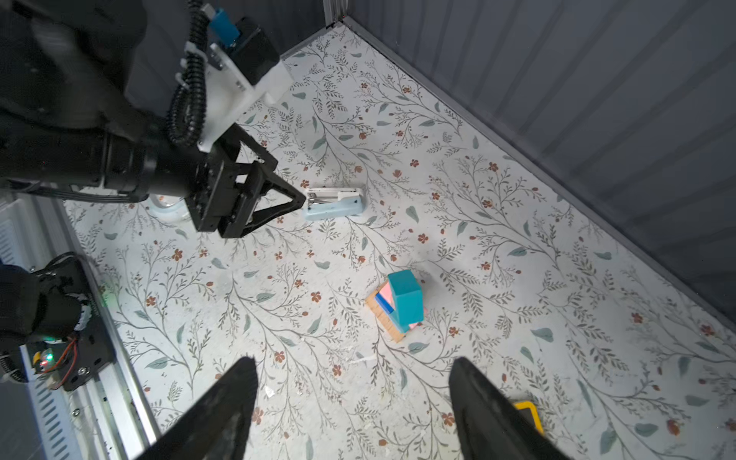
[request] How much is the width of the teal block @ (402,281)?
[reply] ~3.2 centimeters
